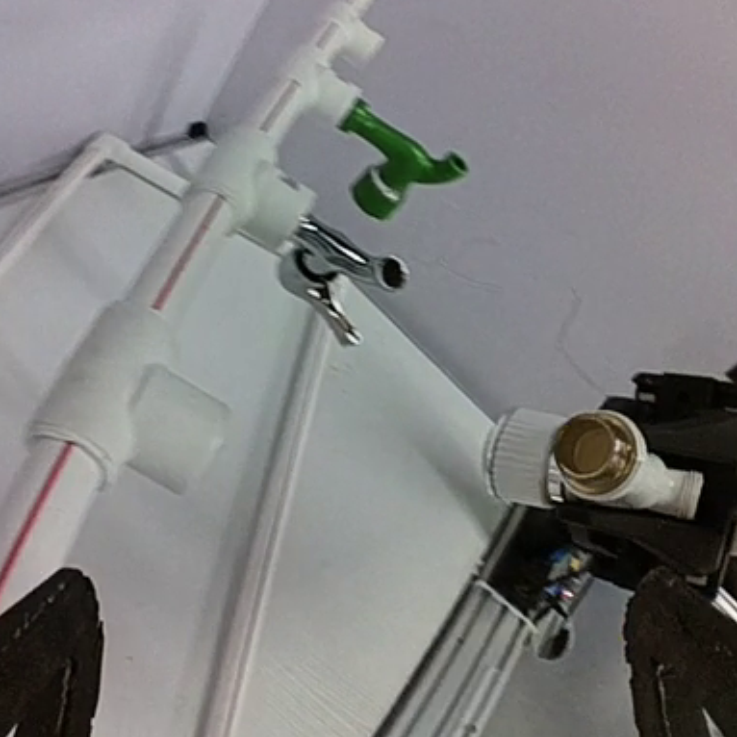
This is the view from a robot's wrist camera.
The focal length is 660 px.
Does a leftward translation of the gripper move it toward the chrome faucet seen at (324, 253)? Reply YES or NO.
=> YES.
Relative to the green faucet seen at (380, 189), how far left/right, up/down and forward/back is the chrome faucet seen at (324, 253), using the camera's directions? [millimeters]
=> 32 left, 53 down and 140 back
